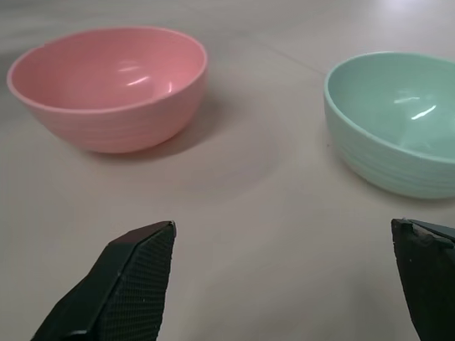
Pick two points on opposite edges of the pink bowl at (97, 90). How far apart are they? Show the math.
True size ≈ 11.4 cm
Opposite edges: (11, 90), (204, 90)
Size in the image = 204 - 11 = 193 px
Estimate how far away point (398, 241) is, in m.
0.10
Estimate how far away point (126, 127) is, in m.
0.19
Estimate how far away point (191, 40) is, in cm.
24.4
